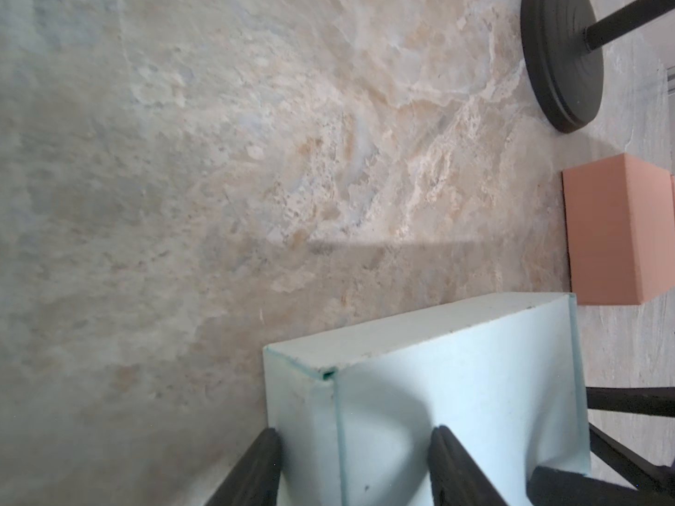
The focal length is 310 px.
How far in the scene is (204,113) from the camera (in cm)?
10.5

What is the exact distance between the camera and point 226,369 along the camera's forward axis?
102 millimetres

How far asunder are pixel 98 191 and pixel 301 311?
0.069m

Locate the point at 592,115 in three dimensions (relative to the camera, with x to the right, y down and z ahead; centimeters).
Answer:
(21.6, -10.8, 25.4)

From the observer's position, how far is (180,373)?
0.096m

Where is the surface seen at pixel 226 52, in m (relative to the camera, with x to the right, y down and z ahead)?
(-0.037, -0.064, 0.111)

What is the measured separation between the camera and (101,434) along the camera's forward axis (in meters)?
0.085

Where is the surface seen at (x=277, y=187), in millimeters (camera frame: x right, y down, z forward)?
(-22, -22, 117)

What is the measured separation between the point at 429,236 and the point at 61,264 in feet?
0.460

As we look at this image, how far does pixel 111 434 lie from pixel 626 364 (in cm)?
43.7

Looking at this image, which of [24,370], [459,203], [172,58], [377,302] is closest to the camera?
[24,370]

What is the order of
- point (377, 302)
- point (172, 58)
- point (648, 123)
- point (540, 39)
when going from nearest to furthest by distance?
point (172, 58) < point (377, 302) < point (540, 39) < point (648, 123)

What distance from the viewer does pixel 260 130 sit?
115mm

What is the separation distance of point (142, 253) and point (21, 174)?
0.031 metres

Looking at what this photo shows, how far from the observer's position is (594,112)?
0.256m

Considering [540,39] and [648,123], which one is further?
[648,123]

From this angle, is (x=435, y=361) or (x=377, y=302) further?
(x=377, y=302)

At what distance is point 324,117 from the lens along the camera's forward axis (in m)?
0.129

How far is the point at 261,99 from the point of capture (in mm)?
116

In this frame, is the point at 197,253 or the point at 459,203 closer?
the point at 197,253

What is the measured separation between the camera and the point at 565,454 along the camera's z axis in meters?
0.138

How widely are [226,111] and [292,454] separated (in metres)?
0.102

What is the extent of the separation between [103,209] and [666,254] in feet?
1.306
